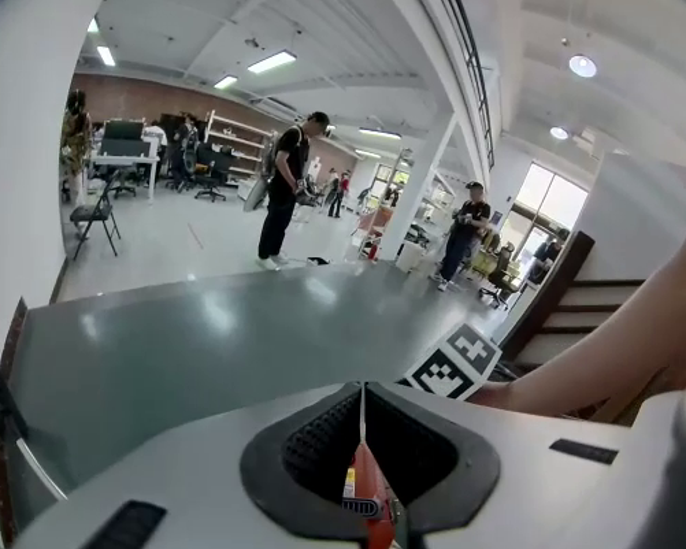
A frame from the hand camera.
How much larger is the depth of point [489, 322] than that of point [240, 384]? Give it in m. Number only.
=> 1.63
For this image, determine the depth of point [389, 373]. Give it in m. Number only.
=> 1.11
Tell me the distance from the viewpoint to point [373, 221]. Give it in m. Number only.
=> 3.58
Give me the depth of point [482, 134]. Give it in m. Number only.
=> 3.14
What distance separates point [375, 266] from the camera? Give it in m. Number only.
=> 2.78
